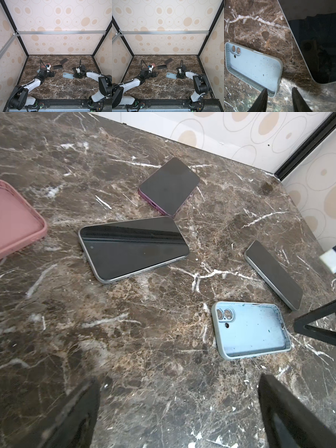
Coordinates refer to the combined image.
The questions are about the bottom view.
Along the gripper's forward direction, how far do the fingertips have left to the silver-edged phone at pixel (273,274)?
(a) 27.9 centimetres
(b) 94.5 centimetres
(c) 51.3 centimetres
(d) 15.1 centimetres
a
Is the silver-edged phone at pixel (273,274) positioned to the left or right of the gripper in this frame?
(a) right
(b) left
a
